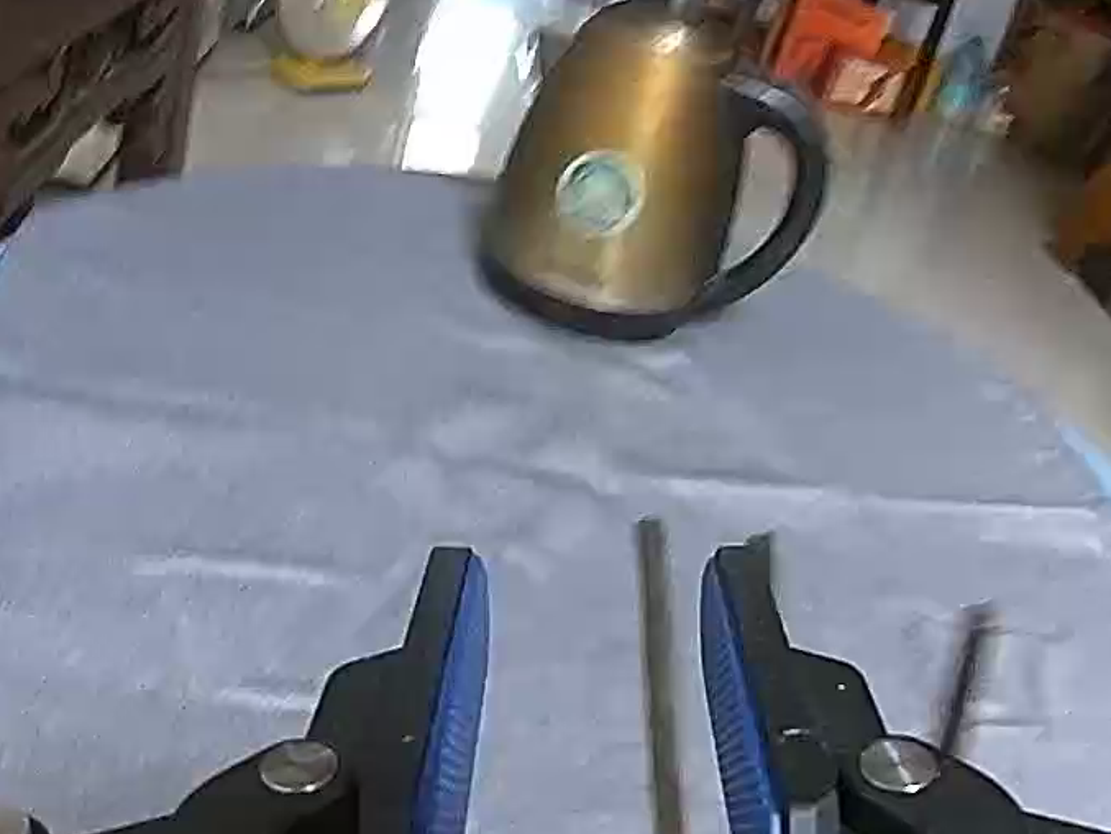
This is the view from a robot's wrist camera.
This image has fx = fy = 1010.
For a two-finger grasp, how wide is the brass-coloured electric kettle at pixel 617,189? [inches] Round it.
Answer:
About 8 inches across.
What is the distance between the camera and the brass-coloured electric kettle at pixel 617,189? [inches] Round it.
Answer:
Roughly 24 inches from the viewpoint.
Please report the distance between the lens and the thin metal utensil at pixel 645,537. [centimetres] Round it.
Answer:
Close to 50 centimetres.
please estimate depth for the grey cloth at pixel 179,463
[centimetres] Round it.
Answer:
About 45 centimetres.
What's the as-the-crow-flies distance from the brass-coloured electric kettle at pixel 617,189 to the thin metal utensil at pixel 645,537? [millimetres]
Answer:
Approximately 224 millimetres.
